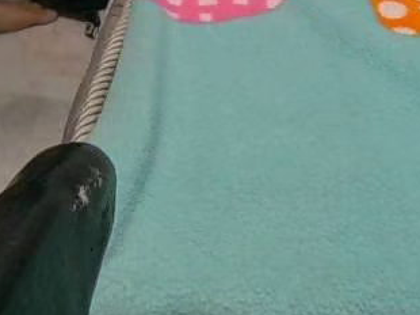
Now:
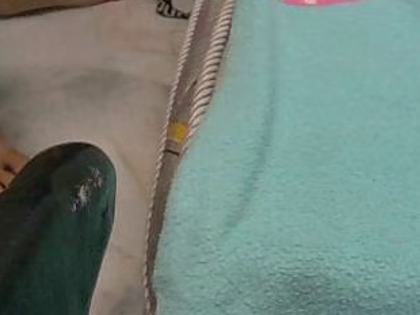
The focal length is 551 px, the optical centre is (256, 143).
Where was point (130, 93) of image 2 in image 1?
[58, 119]
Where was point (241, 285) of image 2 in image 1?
out of view
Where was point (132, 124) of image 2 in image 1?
hidden
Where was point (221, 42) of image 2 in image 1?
[111, 65]
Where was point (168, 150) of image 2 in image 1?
hidden
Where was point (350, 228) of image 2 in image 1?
[231, 257]
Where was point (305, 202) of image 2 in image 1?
[184, 232]
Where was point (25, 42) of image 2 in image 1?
out of view
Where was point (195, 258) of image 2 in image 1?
hidden
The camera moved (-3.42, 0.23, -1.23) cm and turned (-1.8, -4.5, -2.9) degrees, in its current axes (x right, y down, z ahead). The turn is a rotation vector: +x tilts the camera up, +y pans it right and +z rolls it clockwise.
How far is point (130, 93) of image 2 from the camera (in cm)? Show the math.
In image 1: (58, 119)
Lens distortion: small
Without the rotation = (58, 119) rotated by (1.8, 4.5, 2.9) degrees = (107, 94)
Parallax in x = 107 - 130 = -23 px
Pixels from centre = 107 - 256 = -149 px
Depth = (focal length * move right - pixels from centre * move ahead) / parallax = (551 * (-3.42) - (-149) * (-1.23)) / (-23) = (-1884.42 - 183.27) / (-23) = -2067.69 / (-23) = 89.9 cm
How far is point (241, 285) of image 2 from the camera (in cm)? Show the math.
In image 1: out of view, so can't triangulate
Estimated depth ≈ 21.5 cm
